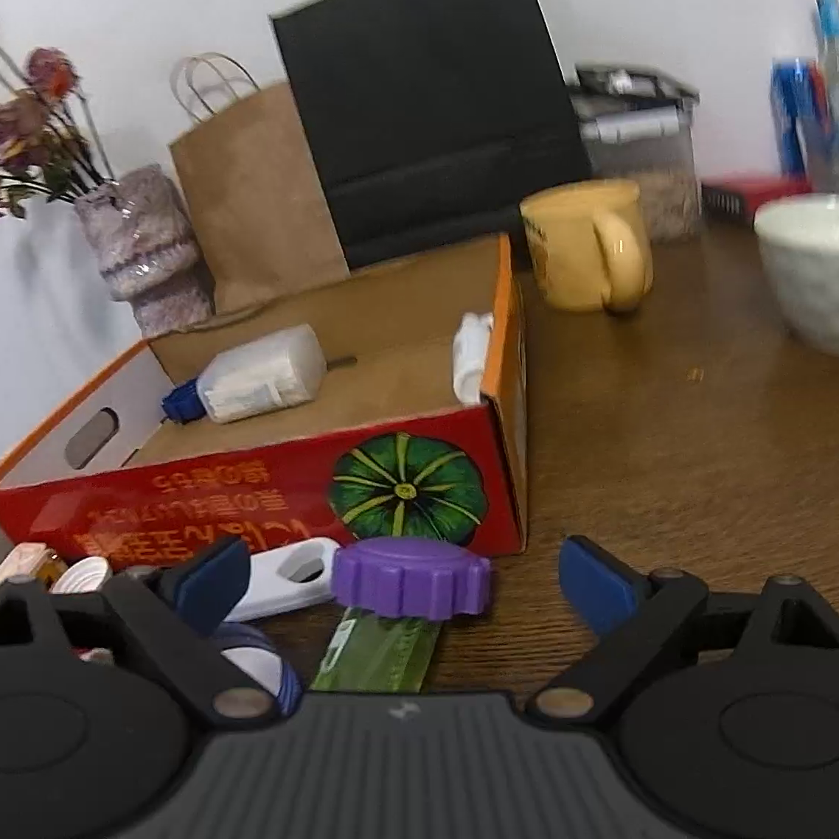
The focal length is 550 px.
Prompt: What's the z-distance of the purple lid at (394, 577) from the camera, in cm?
Response: about 16.0 centimetres

Prompt: Tell me how far it is between the blue cap at (181, 404) and the red cardboard box at (386, 454). (in cm)
Response: about 29.5 centimetres

Prompt: What's the range from the camera to the red cardboard box at (386, 454), in cm?
Response: about 18.8 centimetres

Prompt: How long would the purple lid at (394, 577) be if I held it up to a ruler, in cm?
Response: about 5.0 centimetres

Prompt: camera to the blue cap at (181, 404) distance pls
(in cm)
Response: about 42.3 centimetres

